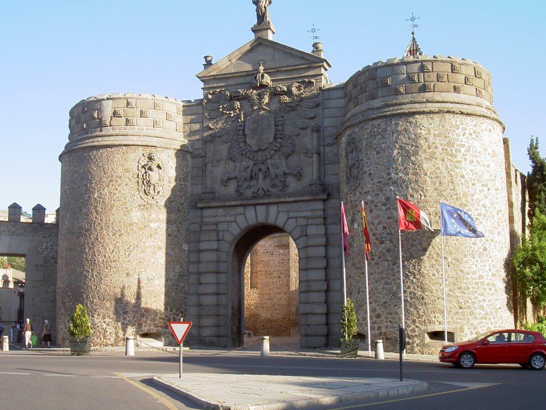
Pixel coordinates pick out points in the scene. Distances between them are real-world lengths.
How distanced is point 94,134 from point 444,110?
1477 centimetres

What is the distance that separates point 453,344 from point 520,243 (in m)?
9.50

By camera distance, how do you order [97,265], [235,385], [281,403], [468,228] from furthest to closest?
[97,265]
[468,228]
[235,385]
[281,403]

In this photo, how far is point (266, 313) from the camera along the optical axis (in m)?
42.9

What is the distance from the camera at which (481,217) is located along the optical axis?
987 inches

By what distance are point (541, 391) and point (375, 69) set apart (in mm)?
16197

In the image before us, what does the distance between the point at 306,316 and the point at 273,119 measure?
836 centimetres

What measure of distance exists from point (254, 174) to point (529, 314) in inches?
510

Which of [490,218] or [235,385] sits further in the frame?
[490,218]

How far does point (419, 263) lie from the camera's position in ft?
80.3

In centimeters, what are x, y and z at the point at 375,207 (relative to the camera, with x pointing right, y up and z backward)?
(378, -10, -2567)

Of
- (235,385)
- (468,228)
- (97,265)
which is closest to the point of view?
(235,385)

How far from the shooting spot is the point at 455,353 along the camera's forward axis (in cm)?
1902

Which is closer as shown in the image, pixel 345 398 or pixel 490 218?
pixel 345 398

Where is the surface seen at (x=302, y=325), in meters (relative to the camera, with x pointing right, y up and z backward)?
(1.19, -4.80, -27.57)

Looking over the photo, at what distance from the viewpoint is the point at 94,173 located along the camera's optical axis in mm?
29690

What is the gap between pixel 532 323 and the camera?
28786 millimetres

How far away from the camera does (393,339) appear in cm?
2456

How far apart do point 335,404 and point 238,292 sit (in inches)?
763

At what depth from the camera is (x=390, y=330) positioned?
24.6 metres

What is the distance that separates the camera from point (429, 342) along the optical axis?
78.8 ft

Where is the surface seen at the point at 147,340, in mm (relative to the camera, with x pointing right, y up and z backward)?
(-5184, -5609, -28628)

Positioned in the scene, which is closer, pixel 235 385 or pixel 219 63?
pixel 235 385
